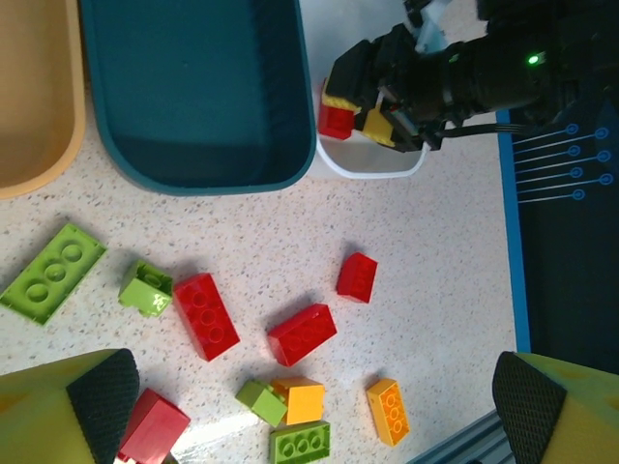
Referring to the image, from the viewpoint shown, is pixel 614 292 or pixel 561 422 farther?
pixel 614 292

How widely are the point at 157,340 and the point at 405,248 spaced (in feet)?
1.027

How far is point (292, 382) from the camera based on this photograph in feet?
1.137

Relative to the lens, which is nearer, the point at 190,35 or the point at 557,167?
the point at 190,35

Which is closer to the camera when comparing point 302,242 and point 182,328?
point 182,328

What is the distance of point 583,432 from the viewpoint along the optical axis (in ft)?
0.208

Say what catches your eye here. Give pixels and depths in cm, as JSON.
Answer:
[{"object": "small green brick", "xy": [261, 401], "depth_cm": 31.0}, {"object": "orange brick", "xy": [304, 401], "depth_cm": 33.5}, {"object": "teal tub", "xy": [193, 87], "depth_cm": 32.5}]

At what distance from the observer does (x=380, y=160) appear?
1.431ft

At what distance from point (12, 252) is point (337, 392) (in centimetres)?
31.3

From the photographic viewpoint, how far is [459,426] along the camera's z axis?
52.2 centimetres

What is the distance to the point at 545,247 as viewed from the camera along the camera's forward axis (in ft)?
2.168

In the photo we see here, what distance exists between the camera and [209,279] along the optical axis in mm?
301

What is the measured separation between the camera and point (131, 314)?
0.936ft

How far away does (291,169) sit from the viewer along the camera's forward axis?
0.318m

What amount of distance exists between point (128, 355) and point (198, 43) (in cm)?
31.5

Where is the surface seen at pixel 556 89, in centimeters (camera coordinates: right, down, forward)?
(16.4, -9.5, 24.8)

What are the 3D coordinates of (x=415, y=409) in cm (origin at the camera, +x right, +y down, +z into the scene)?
(13.3, 22.3, 46.9)

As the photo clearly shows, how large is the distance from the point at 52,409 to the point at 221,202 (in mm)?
280
